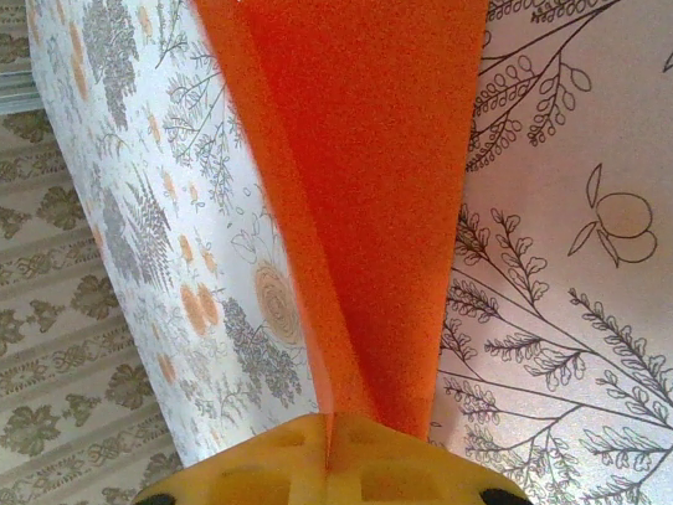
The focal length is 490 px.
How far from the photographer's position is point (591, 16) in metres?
0.083

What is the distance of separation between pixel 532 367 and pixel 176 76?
208 millimetres

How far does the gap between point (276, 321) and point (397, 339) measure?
104 mm

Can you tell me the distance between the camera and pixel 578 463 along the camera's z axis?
0.379ft

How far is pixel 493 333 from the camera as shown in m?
0.124

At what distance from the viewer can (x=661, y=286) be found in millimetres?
88

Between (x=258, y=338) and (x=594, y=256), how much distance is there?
0.633 feet

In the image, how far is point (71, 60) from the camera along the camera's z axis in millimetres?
418

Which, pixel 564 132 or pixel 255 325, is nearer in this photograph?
pixel 564 132

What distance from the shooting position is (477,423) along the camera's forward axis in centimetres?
13.9

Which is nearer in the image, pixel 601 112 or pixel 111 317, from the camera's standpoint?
pixel 601 112

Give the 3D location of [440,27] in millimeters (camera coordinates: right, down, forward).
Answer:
(22, -48, 105)

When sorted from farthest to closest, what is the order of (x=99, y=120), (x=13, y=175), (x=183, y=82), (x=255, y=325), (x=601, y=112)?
(x=13, y=175) > (x=99, y=120) > (x=255, y=325) > (x=183, y=82) > (x=601, y=112)

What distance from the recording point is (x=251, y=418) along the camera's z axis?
1.044 ft

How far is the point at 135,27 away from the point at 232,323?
175mm

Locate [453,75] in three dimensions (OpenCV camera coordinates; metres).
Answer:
(0.025, -0.039, 0.106)

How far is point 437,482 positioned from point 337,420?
0.90 inches

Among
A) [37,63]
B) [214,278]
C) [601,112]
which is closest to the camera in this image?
[601,112]

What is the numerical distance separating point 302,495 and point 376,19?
4.00 inches

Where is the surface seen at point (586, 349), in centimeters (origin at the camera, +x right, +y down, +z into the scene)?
(5.3, 2.1, 10.4)

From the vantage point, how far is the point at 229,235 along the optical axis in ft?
0.807

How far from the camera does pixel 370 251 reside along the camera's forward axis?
137 millimetres

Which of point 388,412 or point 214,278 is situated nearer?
point 388,412
